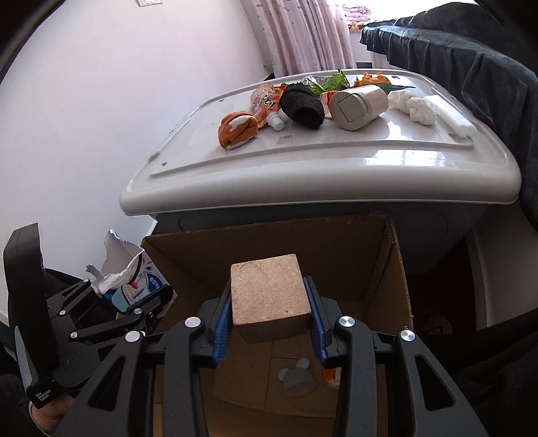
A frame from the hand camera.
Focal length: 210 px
1. With scissors working up from the picture's bottom, which of the beige canister at 357,105 or the brown block at 269,295 do they reach first?
Options: the brown block | the beige canister
the brown block
2. With only rightward moves allowed in the camera's view, which of the orange sock at 237,129 or the beige canister at 357,105 should be moved to close the gap between them?
Options: the beige canister | the orange sock
the orange sock
3. Sliding the beige canister at 357,105 straight sideways out of the frame, which way is the longer trip, left or right?
Options: right | left
left
4. Would the brown block at 269,295 have a bigger row number than the white bin lid at 336,168 in an image array where row 0 is the top?
Options: no | yes
yes
